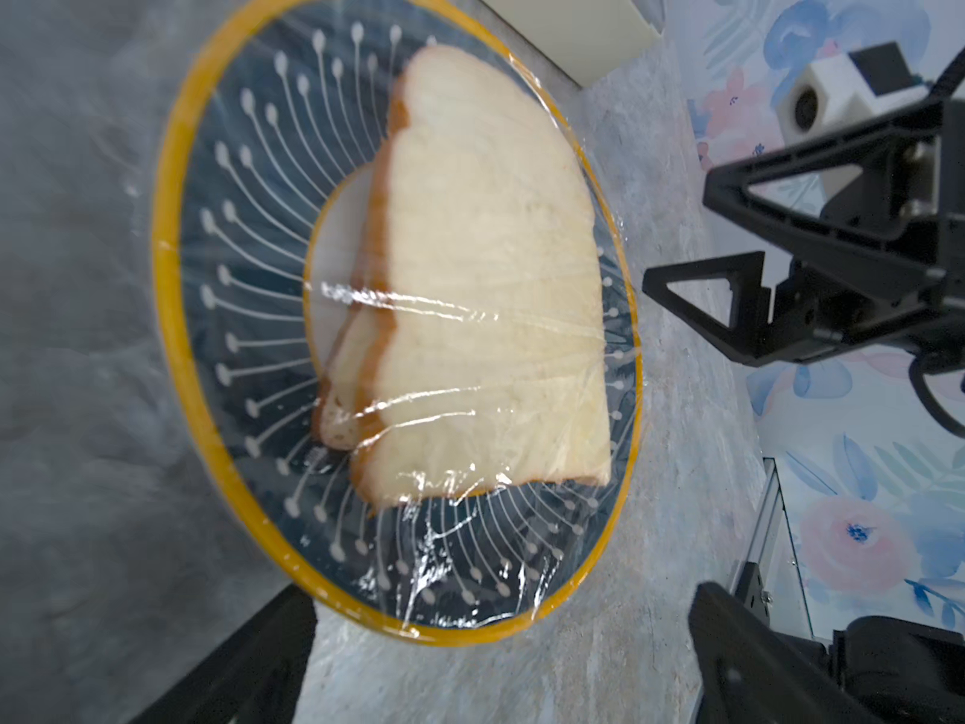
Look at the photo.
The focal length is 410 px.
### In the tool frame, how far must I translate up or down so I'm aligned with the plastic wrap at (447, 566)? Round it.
0.02 meters down.

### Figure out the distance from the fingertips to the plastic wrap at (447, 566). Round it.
0.04 meters.

